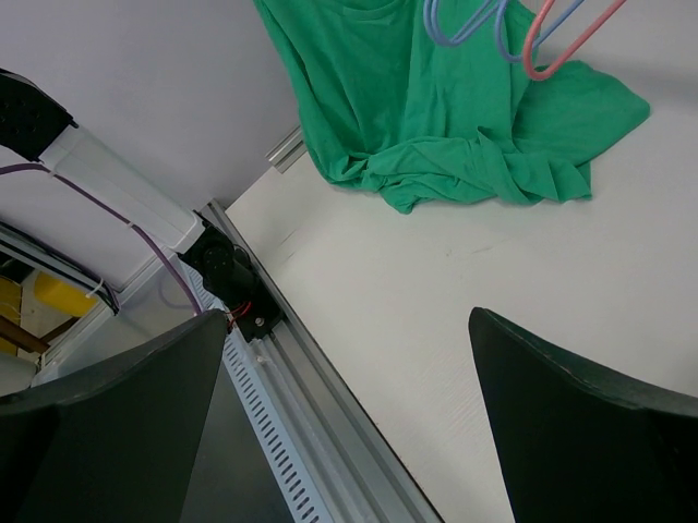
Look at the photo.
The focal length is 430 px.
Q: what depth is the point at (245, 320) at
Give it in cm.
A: The point at (245, 320) sits about 63.9 cm away.
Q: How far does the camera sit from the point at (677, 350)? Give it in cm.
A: About 36.8 cm.
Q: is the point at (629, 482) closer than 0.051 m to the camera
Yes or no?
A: No.
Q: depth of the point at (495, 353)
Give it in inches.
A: The depth is 4.9 in.
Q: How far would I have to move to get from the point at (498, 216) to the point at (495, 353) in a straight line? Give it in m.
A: The distance is about 0.439 m.
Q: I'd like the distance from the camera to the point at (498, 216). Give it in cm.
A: Close to 53.0 cm.
